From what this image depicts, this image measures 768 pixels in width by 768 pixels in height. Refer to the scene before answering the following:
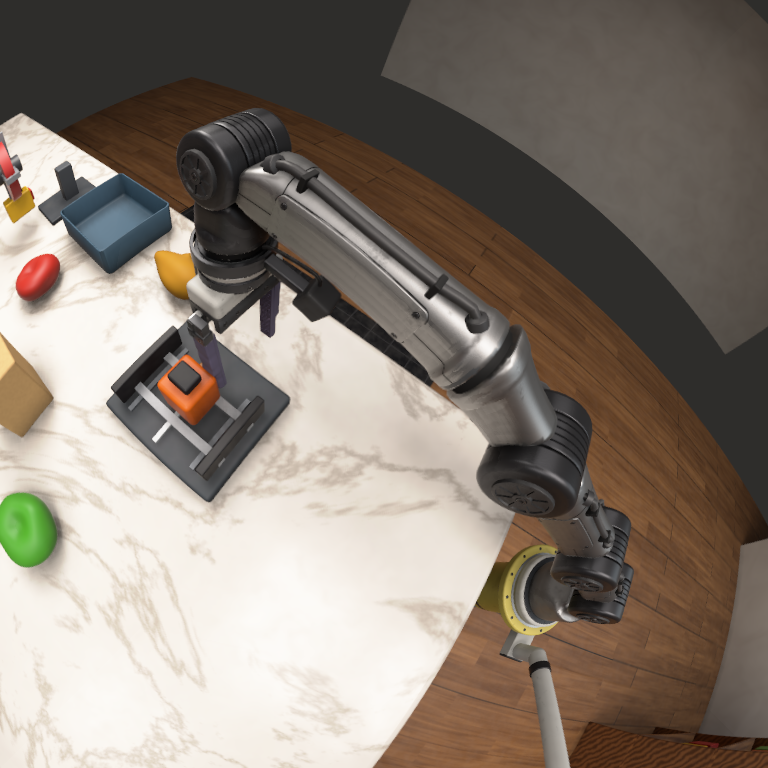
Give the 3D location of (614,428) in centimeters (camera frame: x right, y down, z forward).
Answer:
(158.0, 30.5, 204.3)

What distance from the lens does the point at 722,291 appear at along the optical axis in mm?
3406

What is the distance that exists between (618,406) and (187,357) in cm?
264.3

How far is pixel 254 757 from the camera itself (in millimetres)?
219

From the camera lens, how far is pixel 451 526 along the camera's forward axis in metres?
0.425

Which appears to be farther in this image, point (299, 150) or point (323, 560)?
point (299, 150)

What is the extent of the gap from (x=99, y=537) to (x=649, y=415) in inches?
124.74

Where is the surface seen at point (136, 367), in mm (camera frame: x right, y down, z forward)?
(-278, -19, 328)

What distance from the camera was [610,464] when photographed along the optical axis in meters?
1.894

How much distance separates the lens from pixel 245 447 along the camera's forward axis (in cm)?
36.8

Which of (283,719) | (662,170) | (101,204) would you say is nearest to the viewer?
(283,719)

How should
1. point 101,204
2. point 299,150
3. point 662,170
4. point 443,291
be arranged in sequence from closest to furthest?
1. point 443,291
2. point 101,204
3. point 299,150
4. point 662,170

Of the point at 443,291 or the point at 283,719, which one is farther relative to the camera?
the point at 283,719

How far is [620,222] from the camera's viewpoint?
12.598 ft

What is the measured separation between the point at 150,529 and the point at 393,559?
28.6cm

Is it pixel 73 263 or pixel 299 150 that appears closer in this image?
pixel 73 263

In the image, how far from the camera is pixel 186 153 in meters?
0.145

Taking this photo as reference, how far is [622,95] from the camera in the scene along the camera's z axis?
100.68 inches

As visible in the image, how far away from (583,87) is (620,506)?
4689 millimetres

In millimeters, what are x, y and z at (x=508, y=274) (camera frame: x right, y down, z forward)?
(889, -782, 2326)

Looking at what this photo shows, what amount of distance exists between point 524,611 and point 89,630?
2.050 ft

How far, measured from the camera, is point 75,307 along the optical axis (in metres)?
0.373

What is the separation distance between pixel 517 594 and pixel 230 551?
1.497 feet
